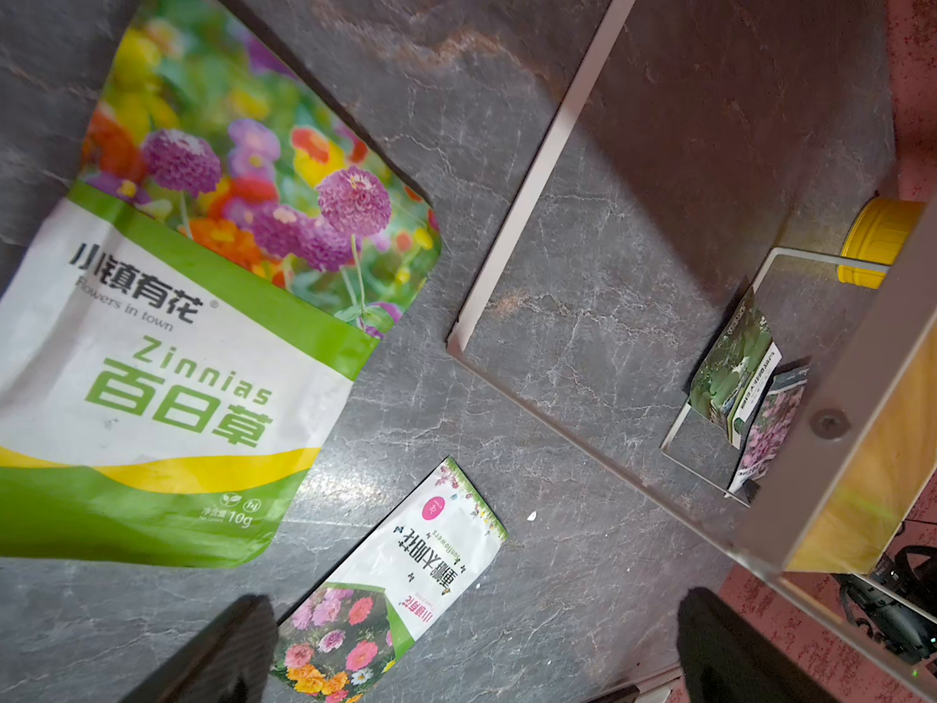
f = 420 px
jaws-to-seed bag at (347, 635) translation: 7.6cm left, 15.8cm down, 9.8cm forward
